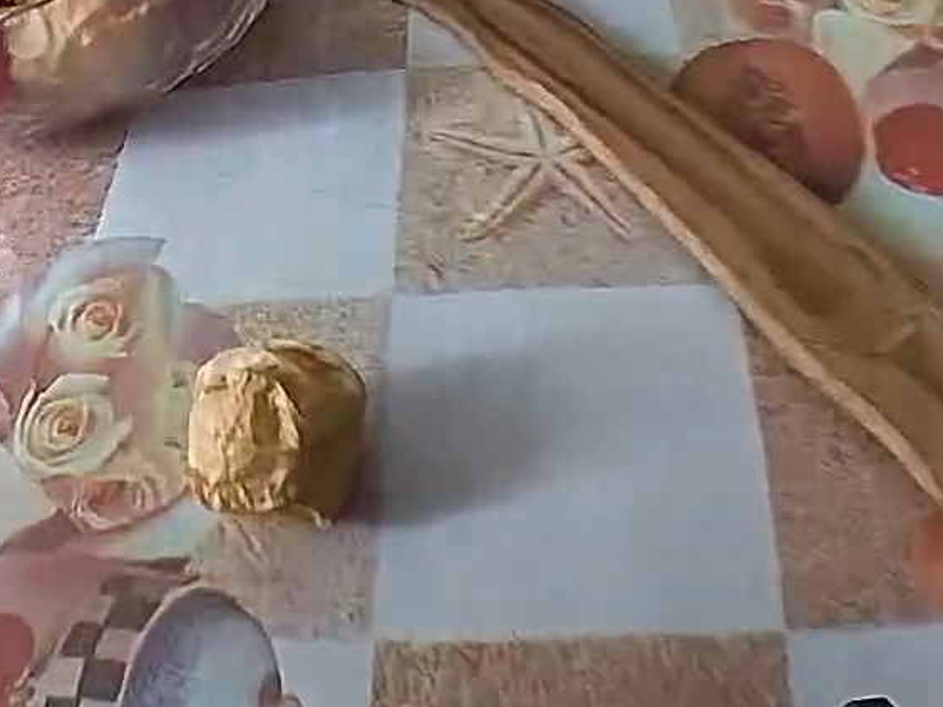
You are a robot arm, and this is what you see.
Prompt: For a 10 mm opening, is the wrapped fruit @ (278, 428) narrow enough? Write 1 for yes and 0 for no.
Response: 0

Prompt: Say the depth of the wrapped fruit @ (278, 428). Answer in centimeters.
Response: 14.8 cm

